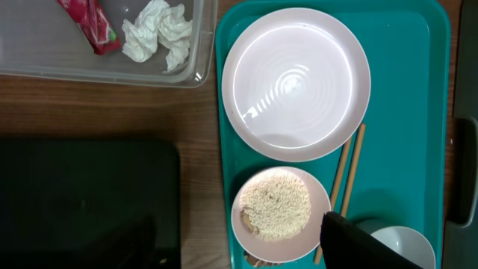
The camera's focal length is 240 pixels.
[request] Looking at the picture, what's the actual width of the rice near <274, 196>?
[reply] 0.084 meters
